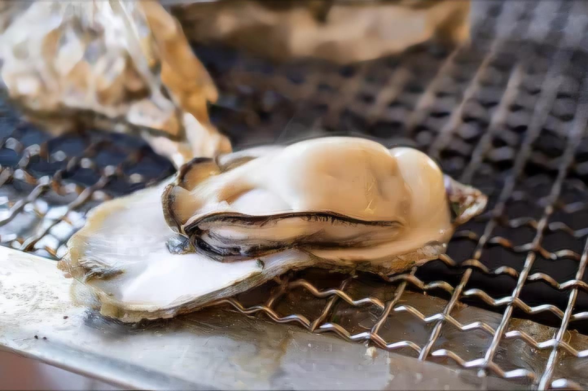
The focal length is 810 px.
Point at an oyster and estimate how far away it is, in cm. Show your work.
Position in the image: (265, 222)
Endpoints: (59, 263), (477, 190)
Size in pixels = √((477 − 59)² + (263 − 190)²) = 424 px
True size ≈ 12.0 cm
Distance = focal length × true size ÷ size in pixels = 810 × 12.0 ÷ 424 = 22.9 cm
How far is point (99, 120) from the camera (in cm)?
30.2
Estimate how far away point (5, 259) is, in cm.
23.2
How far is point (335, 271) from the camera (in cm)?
23.2
